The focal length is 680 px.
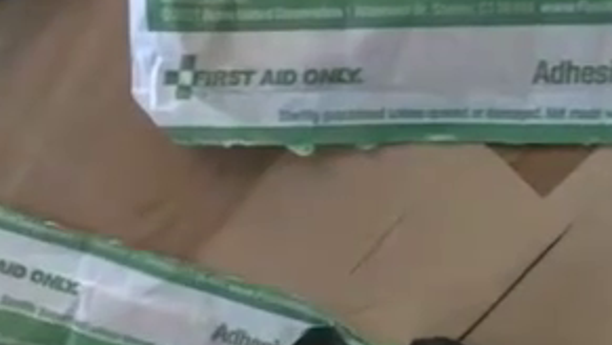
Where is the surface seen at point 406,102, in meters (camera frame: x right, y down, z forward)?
(0.010, -0.007, 0.070)

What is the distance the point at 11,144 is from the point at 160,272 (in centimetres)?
2.4

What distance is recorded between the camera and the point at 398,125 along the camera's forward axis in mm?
71

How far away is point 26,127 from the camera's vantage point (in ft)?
0.281

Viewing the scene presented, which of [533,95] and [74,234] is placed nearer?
[533,95]

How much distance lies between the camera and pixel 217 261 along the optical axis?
83 millimetres

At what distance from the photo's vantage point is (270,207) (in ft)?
0.258

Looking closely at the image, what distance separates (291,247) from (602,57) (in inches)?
1.49

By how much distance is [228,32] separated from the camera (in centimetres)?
7.7

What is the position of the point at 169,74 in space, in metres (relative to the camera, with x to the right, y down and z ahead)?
(-0.015, -0.011, 0.080)

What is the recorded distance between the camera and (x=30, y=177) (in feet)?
0.287

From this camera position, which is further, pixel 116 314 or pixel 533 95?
pixel 116 314

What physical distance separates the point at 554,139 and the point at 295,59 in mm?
28

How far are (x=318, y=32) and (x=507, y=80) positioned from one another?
0.020 metres

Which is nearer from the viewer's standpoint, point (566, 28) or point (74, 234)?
point (566, 28)

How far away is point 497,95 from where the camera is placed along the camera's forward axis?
0.068 meters

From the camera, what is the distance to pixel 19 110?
85 mm

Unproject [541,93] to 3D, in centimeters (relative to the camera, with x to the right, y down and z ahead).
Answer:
(2.3, -0.8, 6.7)

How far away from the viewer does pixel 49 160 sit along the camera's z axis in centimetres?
8.6
